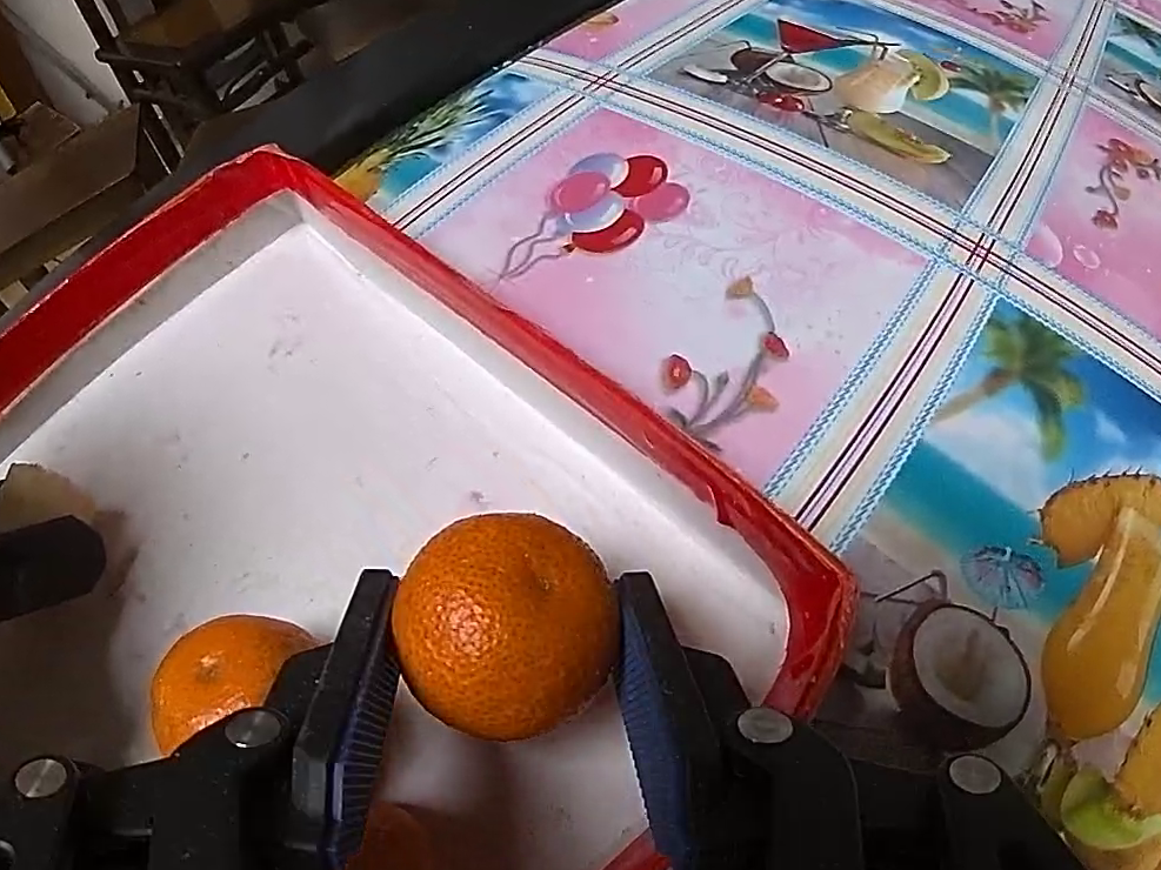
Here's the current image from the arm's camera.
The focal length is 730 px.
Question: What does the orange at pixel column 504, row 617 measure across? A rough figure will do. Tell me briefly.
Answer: Probably around 3 centimeters.

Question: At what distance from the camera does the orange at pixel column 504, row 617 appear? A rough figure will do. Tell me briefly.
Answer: Roughly 10 centimeters from the viewpoint.

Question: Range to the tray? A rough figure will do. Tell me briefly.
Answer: 19 centimeters, roughly.

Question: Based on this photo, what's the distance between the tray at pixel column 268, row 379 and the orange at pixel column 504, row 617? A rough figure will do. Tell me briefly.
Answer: Estimated: 11 centimeters.

